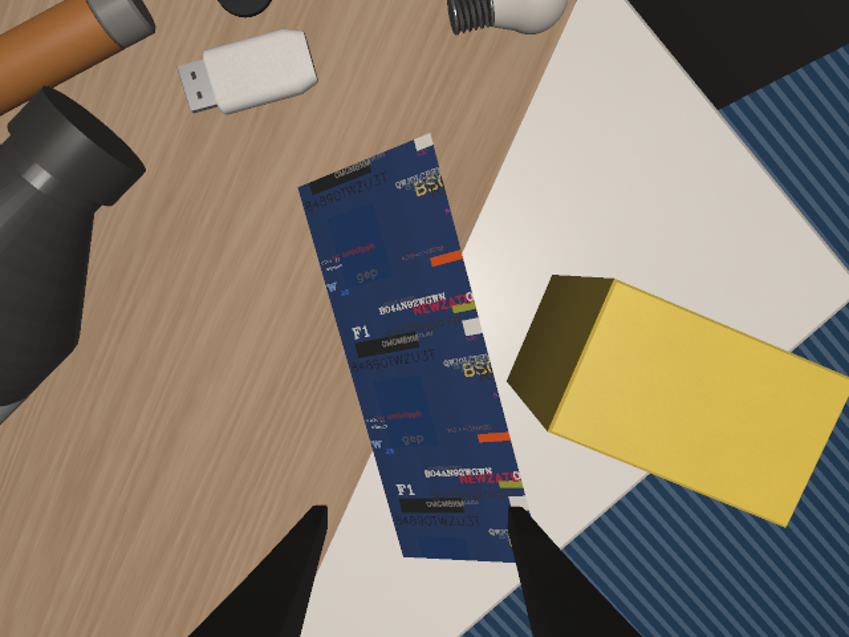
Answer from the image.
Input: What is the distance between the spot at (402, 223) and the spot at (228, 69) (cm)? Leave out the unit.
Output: 7.2
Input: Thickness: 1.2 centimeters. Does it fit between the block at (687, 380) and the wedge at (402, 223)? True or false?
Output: false
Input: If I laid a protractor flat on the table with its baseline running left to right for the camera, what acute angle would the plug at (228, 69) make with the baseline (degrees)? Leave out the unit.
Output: 15
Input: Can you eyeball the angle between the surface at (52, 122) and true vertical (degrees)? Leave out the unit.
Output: 86
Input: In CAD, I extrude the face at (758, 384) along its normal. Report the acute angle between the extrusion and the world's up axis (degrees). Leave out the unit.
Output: 0
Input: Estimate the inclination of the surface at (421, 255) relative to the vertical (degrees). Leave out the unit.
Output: 58
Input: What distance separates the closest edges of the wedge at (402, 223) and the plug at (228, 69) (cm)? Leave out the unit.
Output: 2.7
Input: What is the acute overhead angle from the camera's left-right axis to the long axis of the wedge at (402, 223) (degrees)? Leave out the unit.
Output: 75
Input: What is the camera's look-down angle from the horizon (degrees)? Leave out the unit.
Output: 85
